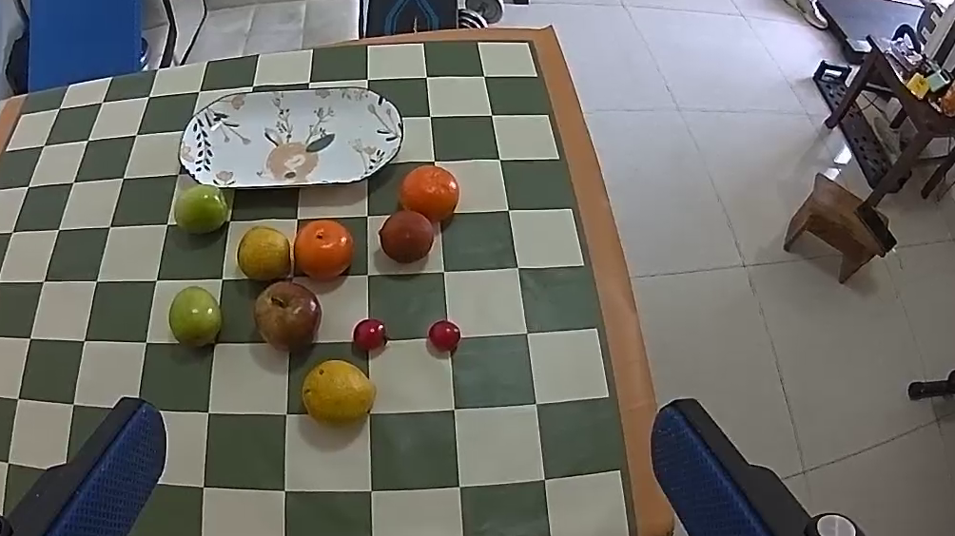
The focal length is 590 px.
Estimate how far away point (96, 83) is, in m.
0.81
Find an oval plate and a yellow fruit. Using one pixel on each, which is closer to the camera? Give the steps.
Oval plate: at (298, 136), depth ≈ 72.5 cm
Yellow fruit: at (335, 393), depth ≈ 50.0 cm
Comparison: 50.0 < 72.5
Closer to the camera: yellow fruit
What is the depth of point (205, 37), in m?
1.33
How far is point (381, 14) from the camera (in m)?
1.81
